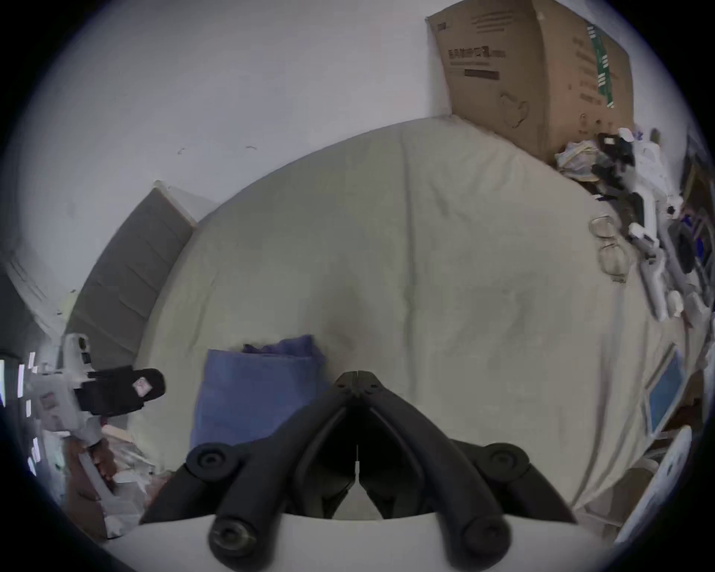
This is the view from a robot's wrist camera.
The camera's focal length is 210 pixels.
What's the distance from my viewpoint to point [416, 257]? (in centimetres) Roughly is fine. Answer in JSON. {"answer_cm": 30}
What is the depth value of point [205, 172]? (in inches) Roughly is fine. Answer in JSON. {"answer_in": 31}
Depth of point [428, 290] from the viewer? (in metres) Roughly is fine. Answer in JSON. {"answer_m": 0.26}
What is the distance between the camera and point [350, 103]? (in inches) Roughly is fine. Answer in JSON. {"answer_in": 26}
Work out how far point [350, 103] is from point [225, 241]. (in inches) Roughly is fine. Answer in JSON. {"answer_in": 29}
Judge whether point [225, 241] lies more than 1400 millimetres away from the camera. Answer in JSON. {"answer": false}
